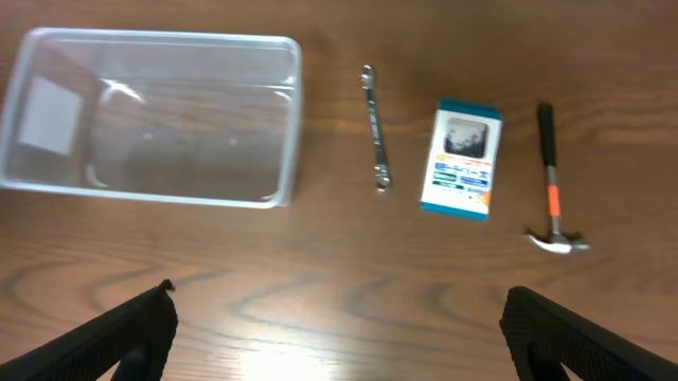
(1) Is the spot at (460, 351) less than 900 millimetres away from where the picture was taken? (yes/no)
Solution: yes
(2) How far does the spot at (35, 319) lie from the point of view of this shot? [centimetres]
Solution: 43.2 centimetres
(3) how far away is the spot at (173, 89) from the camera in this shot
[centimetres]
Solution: 46.7 centimetres
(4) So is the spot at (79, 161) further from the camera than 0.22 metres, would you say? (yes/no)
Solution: yes
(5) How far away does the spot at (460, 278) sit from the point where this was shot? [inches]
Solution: 16.0 inches
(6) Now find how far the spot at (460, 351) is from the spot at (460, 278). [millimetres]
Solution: 82 millimetres
